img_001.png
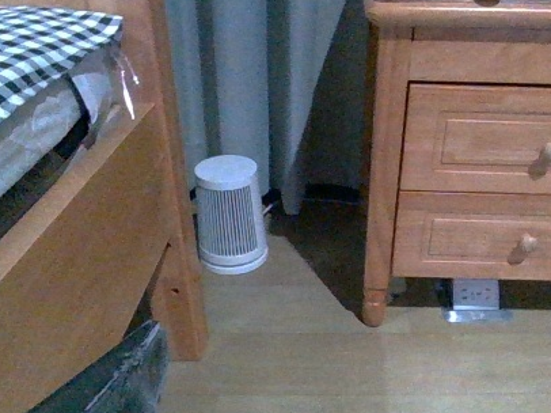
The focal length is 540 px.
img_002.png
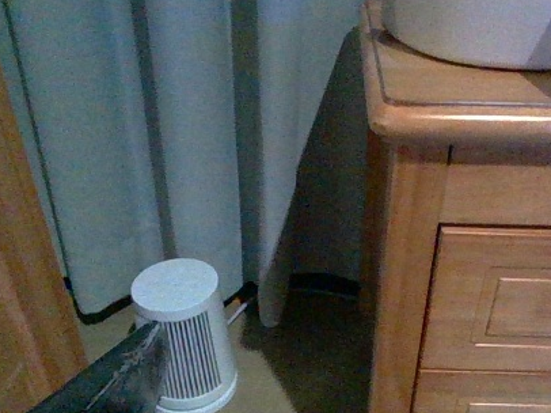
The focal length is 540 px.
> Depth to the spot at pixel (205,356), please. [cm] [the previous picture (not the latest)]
86.2 cm
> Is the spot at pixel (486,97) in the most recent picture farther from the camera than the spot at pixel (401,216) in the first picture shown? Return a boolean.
false
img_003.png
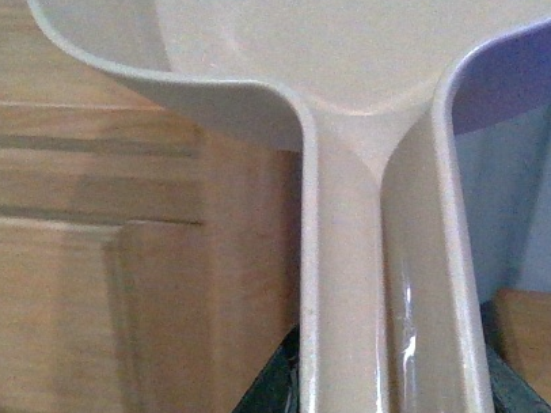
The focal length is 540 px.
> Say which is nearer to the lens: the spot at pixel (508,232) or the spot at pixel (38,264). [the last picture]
the spot at pixel (38,264)
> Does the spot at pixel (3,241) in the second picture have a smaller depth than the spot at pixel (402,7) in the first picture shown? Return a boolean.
true
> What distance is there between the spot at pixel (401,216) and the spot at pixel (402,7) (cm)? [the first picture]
28.7 cm
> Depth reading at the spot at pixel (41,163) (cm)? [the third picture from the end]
45.3 cm
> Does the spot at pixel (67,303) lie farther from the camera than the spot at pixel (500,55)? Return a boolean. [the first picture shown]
false
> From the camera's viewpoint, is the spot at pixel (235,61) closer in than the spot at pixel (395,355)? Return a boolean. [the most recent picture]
false
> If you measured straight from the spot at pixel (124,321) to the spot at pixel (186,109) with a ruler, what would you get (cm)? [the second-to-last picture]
40.0 cm
